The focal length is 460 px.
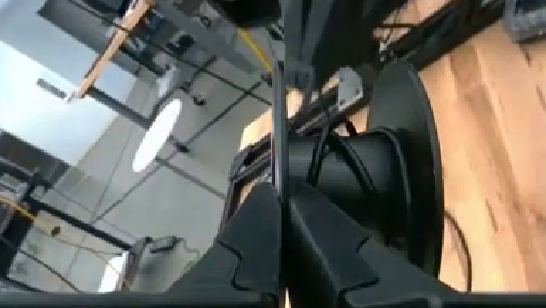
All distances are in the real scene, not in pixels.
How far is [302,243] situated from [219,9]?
0.23m

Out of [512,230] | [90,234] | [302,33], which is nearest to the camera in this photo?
[302,33]

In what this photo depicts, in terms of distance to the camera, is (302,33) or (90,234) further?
(90,234)

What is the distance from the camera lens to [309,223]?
0.08 metres

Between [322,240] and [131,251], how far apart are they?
3.15m

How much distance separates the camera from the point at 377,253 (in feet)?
0.23

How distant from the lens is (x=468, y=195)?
19.27 inches

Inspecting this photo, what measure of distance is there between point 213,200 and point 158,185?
1112 mm

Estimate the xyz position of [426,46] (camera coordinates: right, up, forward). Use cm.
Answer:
(21.0, 15.0, 63.9)

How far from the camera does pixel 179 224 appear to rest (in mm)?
3005

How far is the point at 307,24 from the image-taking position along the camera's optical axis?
0.20m

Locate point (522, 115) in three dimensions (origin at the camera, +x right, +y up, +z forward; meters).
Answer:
(0.255, 0.040, 0.486)

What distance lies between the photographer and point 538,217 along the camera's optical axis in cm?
42.1

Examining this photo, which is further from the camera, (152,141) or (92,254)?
(92,254)

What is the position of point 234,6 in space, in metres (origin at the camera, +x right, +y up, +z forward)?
(-0.024, 0.093, 0.284)

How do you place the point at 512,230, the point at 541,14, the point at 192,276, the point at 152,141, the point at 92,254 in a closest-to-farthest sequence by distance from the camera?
1. the point at 192,276
2. the point at 512,230
3. the point at 541,14
4. the point at 152,141
5. the point at 92,254

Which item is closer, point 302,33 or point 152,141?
point 302,33

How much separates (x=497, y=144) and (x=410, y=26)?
257 millimetres

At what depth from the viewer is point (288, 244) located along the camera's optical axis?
8.9 cm

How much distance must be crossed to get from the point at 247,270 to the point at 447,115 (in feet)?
1.82

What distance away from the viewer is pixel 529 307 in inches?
1.45

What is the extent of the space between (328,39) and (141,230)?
11.660 ft

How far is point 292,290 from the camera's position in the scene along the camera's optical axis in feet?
0.30
